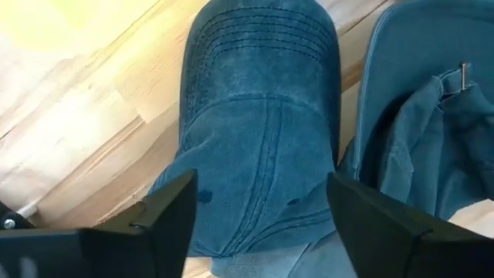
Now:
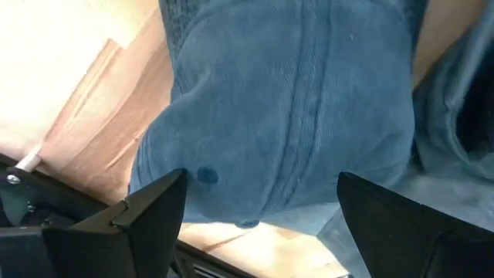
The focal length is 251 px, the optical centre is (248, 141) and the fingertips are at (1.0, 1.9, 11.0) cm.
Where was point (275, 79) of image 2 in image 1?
[252, 137]
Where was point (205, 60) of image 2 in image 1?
[211, 127]
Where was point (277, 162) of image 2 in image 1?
[251, 187]
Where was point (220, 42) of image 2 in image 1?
[220, 119]
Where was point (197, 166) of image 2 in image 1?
[200, 187]
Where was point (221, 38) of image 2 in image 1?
[221, 117]
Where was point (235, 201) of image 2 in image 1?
[223, 213]
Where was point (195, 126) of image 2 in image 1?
[202, 162]
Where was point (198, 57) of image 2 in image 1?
[206, 126]
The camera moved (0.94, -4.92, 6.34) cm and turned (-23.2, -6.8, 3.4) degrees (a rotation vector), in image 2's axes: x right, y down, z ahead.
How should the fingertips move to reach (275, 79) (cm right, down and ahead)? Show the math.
Same point in image 1: (252, 137)
Lens distortion: small
Corrected for the turn = (252, 137) rotated by (23.2, 6.8, -3.4) degrees = (281, 27)
Shift in y = 27 - 79 = -52 px
Pixels from centre = 27 - 141 = -114 px
Depth = (focal length · move down - pixels from centre · move ahead) / shift = (251 · (-4.92) - (-114) · 6.34) / (-52) = (-1234.92 - (-722.76)) / (-52) = -512.16 / (-52) = 9.8 cm
Right of the camera = (x - centre x) · depth / focal length = (275 - 248) · 9.8 / 251 = 1.1 cm
Down from the camera = (y - centre y) · depth / focal length = (79 - 141) · 9.8 / 251 = -2.4 cm
From the fingertips = (right, down, depth) - fingertips = (1.1, -2.4, 9.8) - (1.0, 1.9, 11.0) = (0.1, -4.3, -1.2) cm
Is that point where the fingertips would close? no
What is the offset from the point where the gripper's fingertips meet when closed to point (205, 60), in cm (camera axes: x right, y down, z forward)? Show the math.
Same point in image 1: (211, 127)
Lens distortion: small
Corrected for the turn = (211, 127) rotated by (23.2, 6.8, -3.4) degrees = (235, 19)
Shift in y = 19 - 60 = -41 px
Pixels from centre = 19 - 141 = -122 px
Depth = (focal length · move down - pixels from centre · move ahead) / shift = (251 · (-4.92) - (-122) · 6.34) / (-41) = (-1234.92 - (-773.48)) / (-41) = -461.44 / (-41) = 11.3 cm
Right of the camera = (x - centre x) · depth / focal length = (205 - 248) · 11.3 / 251 = -1.9 cm
Down from the camera = (y - centre y) · depth / focal length = (60 - 141) · 11.3 / 251 = -3.6 cm
From the fingertips = (right, down, depth) - fingertips = (-1.9, -3.6, 11.3) - (1.0, 1.9, 11.0) = (-2.9, -5.5, 0.3) cm
Is that point where the fingertips would close? no
